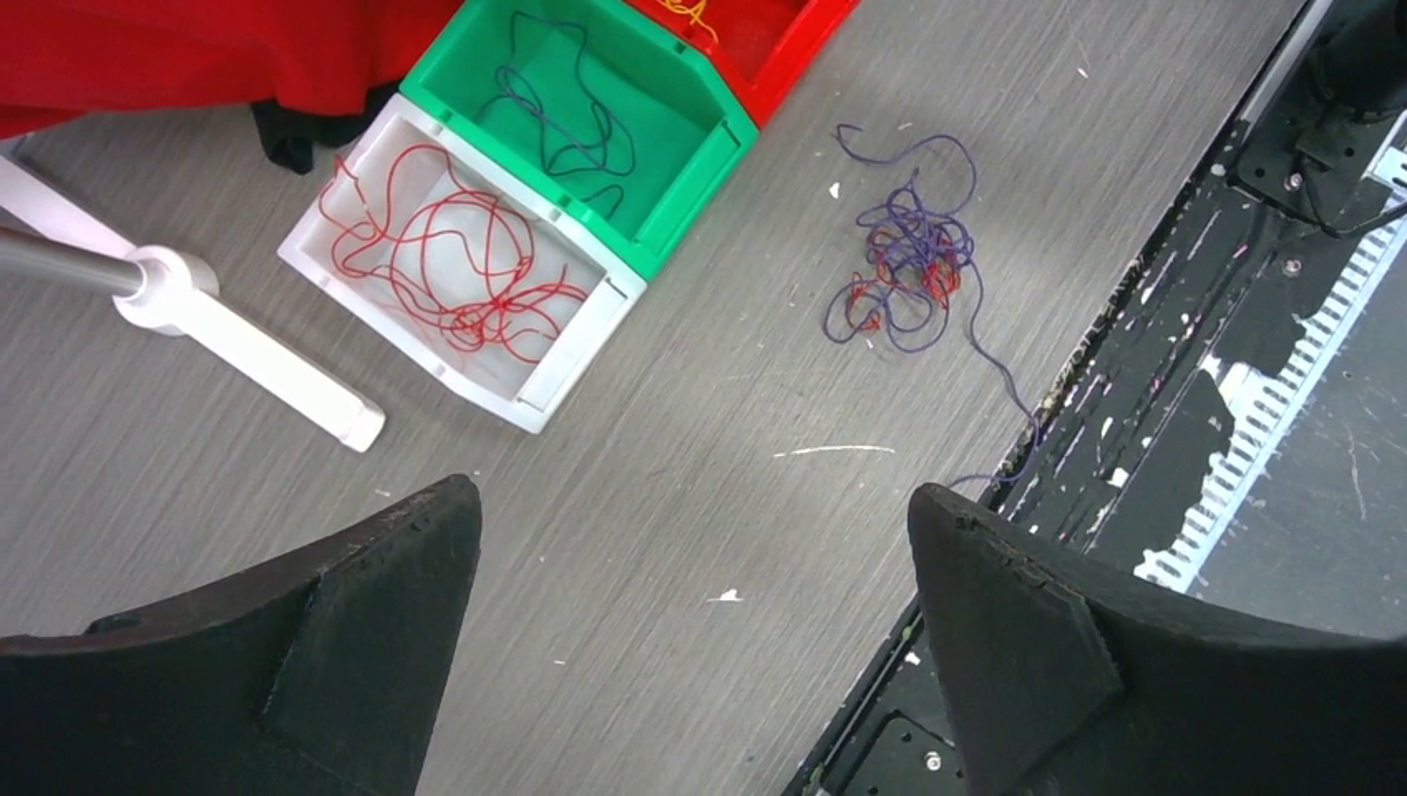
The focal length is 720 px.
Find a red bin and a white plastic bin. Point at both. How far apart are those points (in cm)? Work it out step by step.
Red bin: at (759, 37), depth ≈ 49.0 cm
White plastic bin: at (520, 388), depth ≈ 44.5 cm
Offset across the image ≈ 28.6 cm
Depth offset = 49.0 − 44.5 = 4.5 cm
Straight-line distance = √(offset across the image² + depth offset²) = √(28.6² + 4.5²) = 29.0 cm
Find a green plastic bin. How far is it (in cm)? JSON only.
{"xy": [632, 98], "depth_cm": 49.1}
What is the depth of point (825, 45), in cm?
49.1
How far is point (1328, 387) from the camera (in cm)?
45.8
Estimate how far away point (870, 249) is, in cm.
48.2
